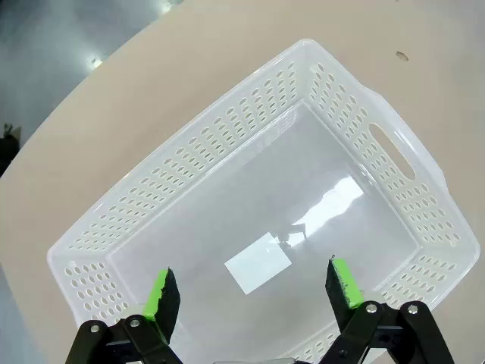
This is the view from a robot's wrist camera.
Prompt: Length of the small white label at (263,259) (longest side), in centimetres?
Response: roughly 5.1 cm

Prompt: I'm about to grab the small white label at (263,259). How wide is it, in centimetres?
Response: roughly 3.5 cm

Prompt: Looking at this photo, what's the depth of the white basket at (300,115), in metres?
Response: roughly 0.252 m

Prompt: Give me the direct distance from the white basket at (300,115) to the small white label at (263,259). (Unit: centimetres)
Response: roughly 13.9 cm

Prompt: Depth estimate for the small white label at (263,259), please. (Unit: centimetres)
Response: roughly 24.0 cm

